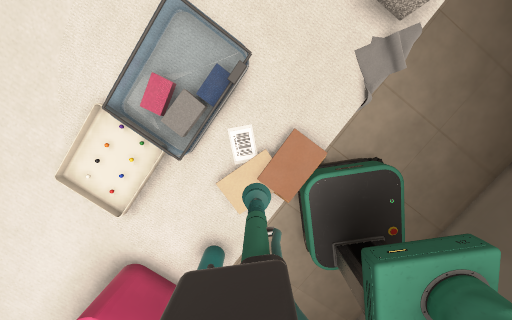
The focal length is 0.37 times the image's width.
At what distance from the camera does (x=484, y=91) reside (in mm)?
1154

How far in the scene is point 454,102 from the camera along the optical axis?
116.6 centimetres

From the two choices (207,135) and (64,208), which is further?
(64,208)

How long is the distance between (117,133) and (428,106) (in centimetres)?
152.0

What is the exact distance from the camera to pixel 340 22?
44.0cm

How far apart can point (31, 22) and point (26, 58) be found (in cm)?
7.8

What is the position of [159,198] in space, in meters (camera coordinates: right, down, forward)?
(-0.248, 0.099, 0.517)

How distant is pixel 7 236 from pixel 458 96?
201.3 cm

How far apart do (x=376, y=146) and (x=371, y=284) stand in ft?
2.977

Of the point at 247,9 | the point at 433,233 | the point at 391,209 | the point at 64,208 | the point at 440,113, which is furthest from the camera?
the point at 433,233

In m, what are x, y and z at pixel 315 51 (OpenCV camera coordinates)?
(0.133, -0.243, 0.451)

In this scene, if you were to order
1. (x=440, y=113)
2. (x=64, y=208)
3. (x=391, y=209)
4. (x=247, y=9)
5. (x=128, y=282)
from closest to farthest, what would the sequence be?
(x=247, y=9) < (x=128, y=282) < (x=64, y=208) < (x=391, y=209) < (x=440, y=113)

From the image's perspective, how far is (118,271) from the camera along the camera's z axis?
1.831 feet

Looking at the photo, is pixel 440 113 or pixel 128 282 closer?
pixel 128 282

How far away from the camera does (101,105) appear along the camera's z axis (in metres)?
0.446

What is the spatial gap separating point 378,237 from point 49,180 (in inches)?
51.58

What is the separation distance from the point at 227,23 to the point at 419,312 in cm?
84.1

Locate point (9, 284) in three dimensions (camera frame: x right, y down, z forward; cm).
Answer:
(-69.2, 35.0, 56.6)

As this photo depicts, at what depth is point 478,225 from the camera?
1182 mm

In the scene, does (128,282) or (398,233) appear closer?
(128,282)

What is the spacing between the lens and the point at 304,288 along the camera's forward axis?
4.609 feet

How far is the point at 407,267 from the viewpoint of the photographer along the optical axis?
19.30 inches

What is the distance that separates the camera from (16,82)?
1.521ft
